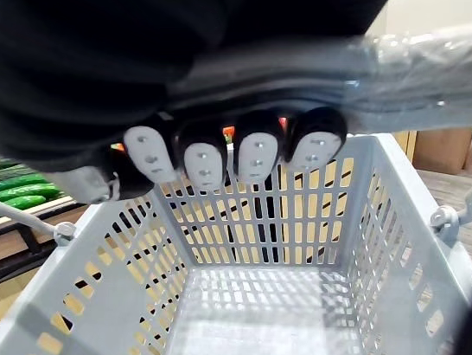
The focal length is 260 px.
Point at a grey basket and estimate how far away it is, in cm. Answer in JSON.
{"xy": [314, 279], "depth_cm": 33.4}
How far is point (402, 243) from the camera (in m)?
0.157
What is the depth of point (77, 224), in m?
0.214
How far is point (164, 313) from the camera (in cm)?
31.1
